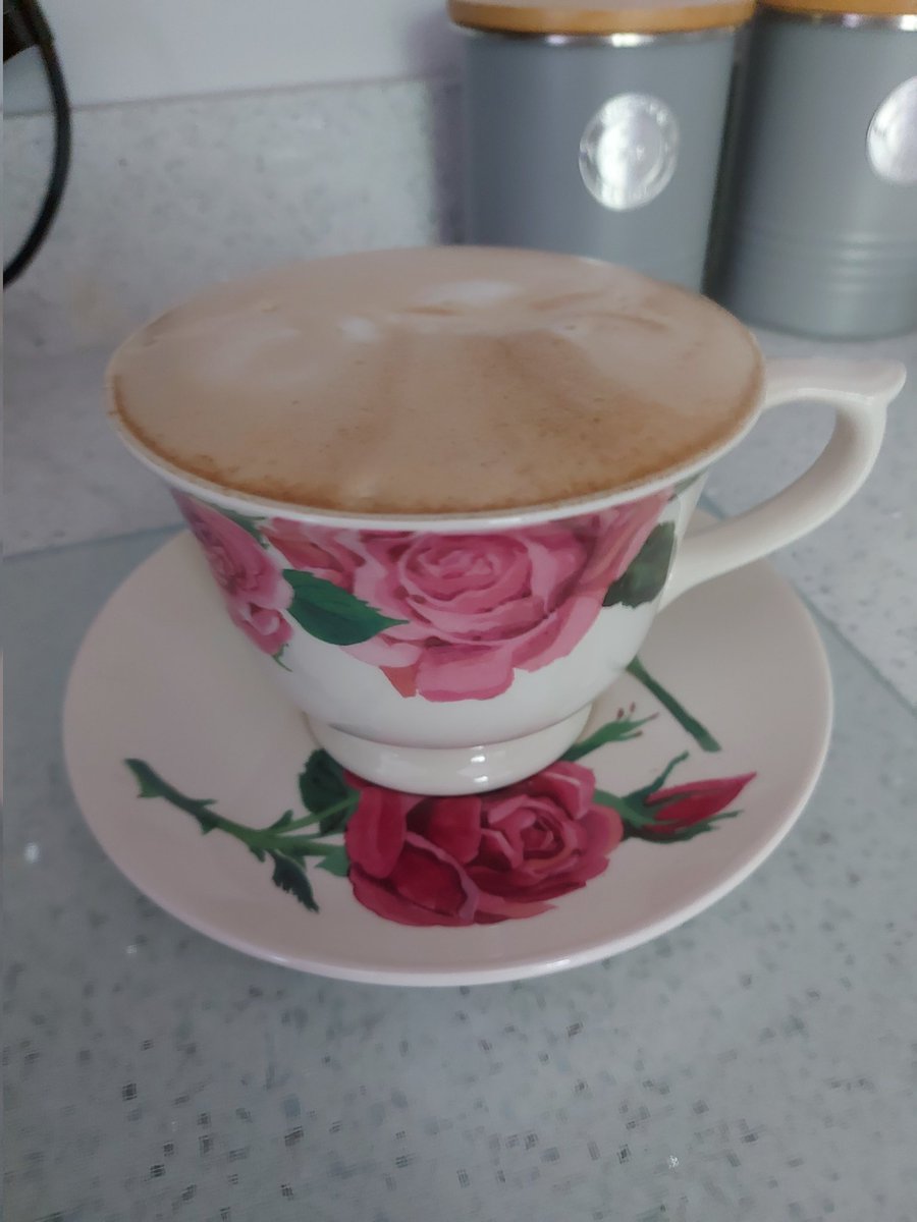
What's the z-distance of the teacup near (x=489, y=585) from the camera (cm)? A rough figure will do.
22 cm
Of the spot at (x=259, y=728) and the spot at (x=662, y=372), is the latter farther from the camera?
No
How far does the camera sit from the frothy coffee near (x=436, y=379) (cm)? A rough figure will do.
22 cm
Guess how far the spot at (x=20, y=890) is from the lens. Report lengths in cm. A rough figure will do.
26 cm
